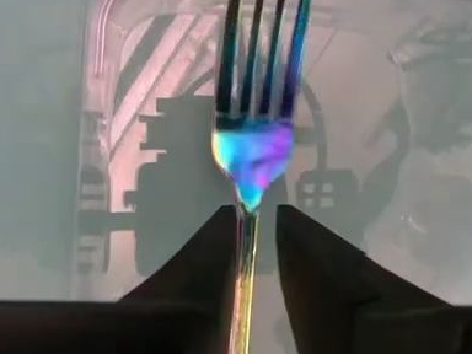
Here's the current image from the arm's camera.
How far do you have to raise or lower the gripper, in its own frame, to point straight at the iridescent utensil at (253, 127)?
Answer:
Up: 2.2 cm
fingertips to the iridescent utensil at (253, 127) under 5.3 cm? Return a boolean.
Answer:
True
